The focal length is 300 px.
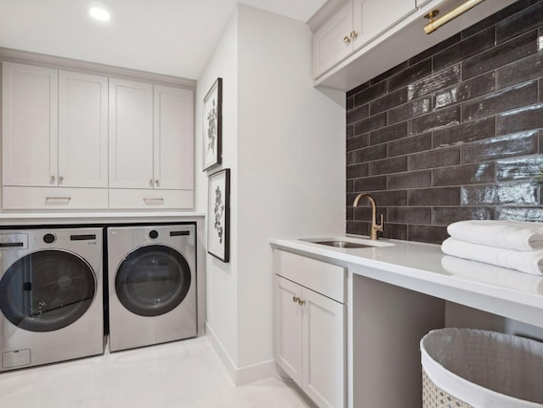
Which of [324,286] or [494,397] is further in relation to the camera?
[324,286]

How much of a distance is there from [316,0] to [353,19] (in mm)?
303

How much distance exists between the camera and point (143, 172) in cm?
286

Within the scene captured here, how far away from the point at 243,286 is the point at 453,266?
120cm

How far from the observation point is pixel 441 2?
1.27 meters

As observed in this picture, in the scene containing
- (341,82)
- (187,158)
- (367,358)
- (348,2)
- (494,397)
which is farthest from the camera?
(187,158)

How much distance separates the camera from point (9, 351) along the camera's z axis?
1.97m

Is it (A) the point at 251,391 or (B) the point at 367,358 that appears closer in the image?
(B) the point at 367,358

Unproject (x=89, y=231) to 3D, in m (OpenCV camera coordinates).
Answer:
(-1.37, 0.21, 2.20)

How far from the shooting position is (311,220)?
211 cm

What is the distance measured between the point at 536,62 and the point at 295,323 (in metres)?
1.63

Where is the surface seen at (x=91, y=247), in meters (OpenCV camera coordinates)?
(-1.36, 0.33, 2.20)

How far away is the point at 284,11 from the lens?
195 cm

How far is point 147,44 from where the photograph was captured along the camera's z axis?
7.58ft

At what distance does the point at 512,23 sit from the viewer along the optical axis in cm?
135

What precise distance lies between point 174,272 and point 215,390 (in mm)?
986

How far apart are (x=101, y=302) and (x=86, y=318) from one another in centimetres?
14

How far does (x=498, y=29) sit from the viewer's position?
139 cm

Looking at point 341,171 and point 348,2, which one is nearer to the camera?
point 348,2

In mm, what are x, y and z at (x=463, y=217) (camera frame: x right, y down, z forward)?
(952, 67, 1536)

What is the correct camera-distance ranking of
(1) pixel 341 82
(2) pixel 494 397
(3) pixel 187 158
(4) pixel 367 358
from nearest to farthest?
(2) pixel 494 397
(4) pixel 367 358
(1) pixel 341 82
(3) pixel 187 158

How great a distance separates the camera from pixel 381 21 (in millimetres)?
1528

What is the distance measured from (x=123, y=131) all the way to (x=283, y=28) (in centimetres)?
173
